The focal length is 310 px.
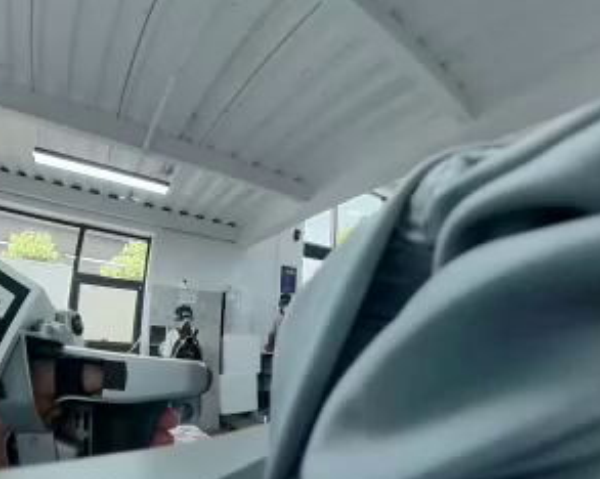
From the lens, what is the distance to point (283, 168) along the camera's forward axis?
3.14m

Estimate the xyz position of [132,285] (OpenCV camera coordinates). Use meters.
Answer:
(-2.310, 0.594, 4.214)

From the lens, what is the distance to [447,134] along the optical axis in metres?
1.98

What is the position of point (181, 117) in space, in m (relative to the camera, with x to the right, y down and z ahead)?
(-0.974, -0.955, 2.459)

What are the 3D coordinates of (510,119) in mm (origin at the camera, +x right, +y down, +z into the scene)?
(1327, -825, 1638)

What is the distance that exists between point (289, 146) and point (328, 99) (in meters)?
0.70

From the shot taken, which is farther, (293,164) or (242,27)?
(293,164)

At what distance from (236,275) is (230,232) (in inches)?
26.68

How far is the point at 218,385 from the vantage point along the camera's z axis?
391.8cm

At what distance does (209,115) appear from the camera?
2.42 metres

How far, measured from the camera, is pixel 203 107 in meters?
2.33

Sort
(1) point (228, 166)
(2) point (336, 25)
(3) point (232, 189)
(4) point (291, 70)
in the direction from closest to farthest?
(2) point (336, 25) → (4) point (291, 70) → (1) point (228, 166) → (3) point (232, 189)

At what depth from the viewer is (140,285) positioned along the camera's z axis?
4.27 m

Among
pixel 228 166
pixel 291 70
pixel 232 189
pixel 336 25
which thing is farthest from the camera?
pixel 232 189

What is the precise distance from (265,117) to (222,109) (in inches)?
12.96

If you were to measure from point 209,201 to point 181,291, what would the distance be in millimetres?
1184

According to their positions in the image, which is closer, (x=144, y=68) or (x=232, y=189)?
(x=144, y=68)

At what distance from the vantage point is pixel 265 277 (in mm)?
4823

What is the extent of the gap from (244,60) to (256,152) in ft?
3.46

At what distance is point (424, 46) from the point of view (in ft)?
5.05

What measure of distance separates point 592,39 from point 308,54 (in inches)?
67.70

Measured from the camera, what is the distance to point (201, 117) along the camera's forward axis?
2447 millimetres

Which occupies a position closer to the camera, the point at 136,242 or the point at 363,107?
the point at 363,107
